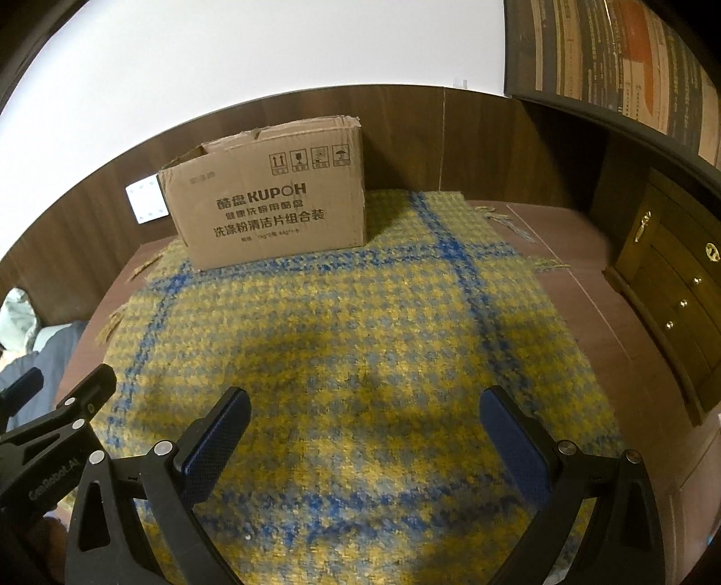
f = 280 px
What's the distance to the spot at column 544, row 421 from the camera position, in inches? 6.6
What's the distance to the spot at column 279, row 164 from the camera position, in inches? 9.8
Compute the norm of the vector from the spot at column 279, row 164 to the spot at column 544, row 421. Give it in inches. 13.2
Distance of the spot at column 484, row 508 from camera < 2.4 inches? Return a boolean. False
Quick one: depth of the spot at column 512, row 162, in inches? 16.2
Is the spot at column 171, row 352 at less than 20 inches from the camera? Return a boolean. True
